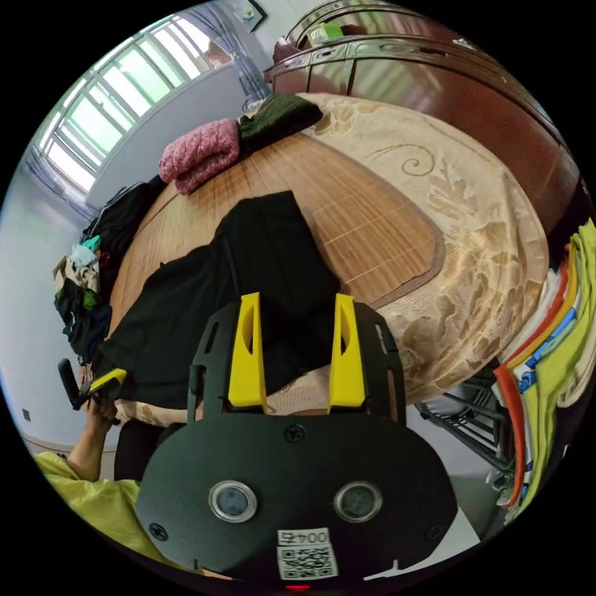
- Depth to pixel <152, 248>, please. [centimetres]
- That's 46.3 cm.
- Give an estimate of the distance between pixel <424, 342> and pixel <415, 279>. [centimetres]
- 7.6 cm or so.
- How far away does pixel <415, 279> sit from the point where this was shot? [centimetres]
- Maybe 17.6 cm.
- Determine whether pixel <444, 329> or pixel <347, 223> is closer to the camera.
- Pixel <444, 329>, by the look of it.
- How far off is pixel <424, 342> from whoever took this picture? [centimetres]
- 16.6 cm.
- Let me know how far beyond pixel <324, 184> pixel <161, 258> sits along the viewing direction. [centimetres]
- About 12.8 cm further away.
